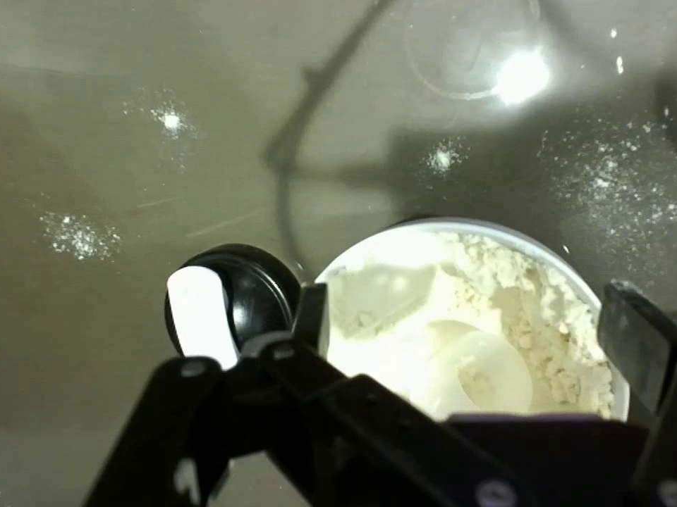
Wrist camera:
The powder near [544, 316] appears at a camera distance of twenty-four centimetres.
Looking at the point at [122, 192] and the point at [428, 226], what sits nearer the lens is the point at [428, 226].
The distance between the lens and the point at [264, 221] is thirty-three centimetres.
Judging by eye, the pale scoop near [505, 370] is twenty-eight centimetres from the camera.
The vector from the black lid near [261, 288] to the pale scoop near [505, 370] has a length of fifteen centimetres.
From the viewpoint of this photo, the black lid near [261, 288] is thirty-two centimetres away.
